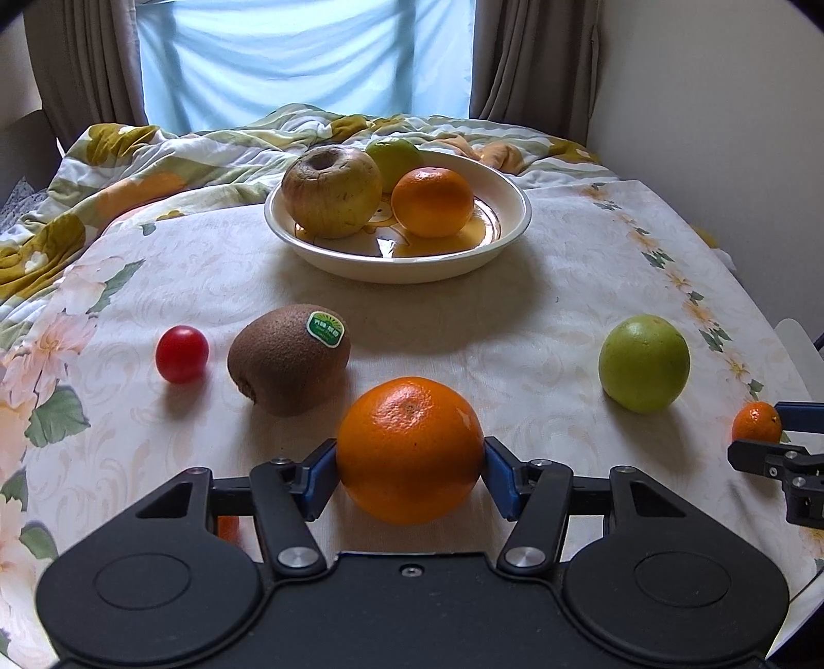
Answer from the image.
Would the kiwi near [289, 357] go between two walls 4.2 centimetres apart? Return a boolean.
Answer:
False
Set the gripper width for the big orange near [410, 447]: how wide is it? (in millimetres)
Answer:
roughly 51 millimetres
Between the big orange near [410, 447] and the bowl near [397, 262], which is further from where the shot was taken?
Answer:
The more distant is the bowl.
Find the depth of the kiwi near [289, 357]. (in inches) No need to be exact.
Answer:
Close to 6 inches.
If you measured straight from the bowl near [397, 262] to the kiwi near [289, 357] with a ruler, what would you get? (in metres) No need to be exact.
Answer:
My estimate is 0.08 metres.
